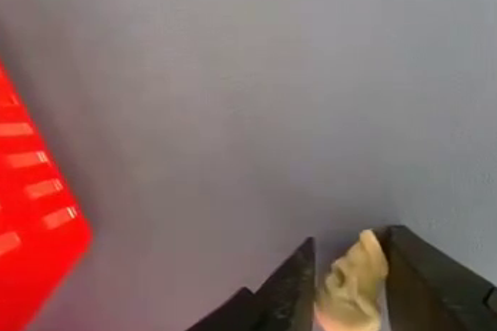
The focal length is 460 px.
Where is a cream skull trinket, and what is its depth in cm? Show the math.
Position in the image: (353, 291)
Edge pixels: (323, 282), (382, 290)
Apparent size = sqrt((382 - 323)^2 + (290 - 282)^2) = 60 px
Real size: about 1.2 cm
Depth = focal length * real size / apparent size = 460 * 1.2 / 60 = 9.2 cm
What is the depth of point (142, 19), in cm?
10.2
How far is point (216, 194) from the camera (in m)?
0.109
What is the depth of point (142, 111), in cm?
10.7
